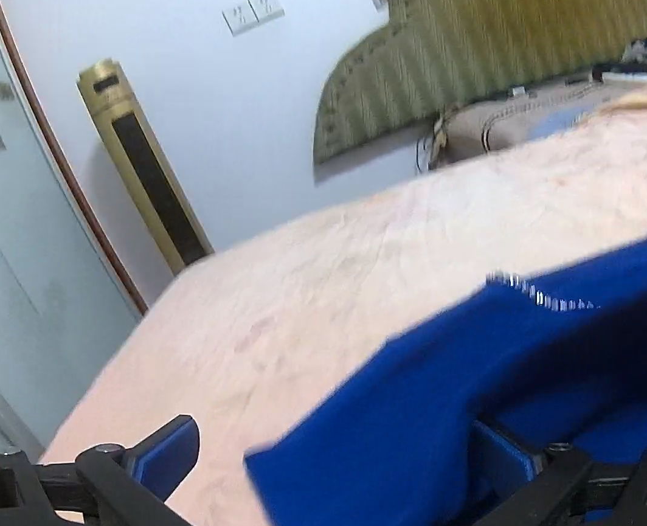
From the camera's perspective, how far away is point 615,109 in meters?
0.599

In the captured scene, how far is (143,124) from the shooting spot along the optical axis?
111.0 centimetres

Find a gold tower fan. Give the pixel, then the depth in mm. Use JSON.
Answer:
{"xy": [145, 175], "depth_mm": 1116}

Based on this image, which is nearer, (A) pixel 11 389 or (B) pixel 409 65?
(A) pixel 11 389

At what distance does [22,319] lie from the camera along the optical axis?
2.816 feet

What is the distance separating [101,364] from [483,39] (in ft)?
4.956

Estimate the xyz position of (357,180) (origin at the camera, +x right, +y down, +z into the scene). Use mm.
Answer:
(108, -265, 1434)

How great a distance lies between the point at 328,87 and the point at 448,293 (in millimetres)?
1122

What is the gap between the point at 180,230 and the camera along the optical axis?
1178 millimetres

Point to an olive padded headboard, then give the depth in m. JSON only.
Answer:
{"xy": [511, 28], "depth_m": 1.282}

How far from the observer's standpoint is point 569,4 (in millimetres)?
1259

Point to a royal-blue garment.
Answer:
(614, 369)

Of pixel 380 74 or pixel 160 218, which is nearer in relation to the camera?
pixel 160 218

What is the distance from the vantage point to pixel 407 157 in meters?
1.425

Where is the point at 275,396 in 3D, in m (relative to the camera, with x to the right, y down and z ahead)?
(-0.034, 0.093, 0.309)

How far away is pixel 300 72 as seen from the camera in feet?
4.317

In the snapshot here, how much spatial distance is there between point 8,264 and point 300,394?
3.059 ft

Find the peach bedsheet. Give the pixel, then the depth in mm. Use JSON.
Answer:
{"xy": [340, 284], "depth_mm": 436}

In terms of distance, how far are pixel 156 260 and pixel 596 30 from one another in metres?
1.774

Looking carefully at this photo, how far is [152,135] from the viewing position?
1.137 m

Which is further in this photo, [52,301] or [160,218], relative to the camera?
[160,218]
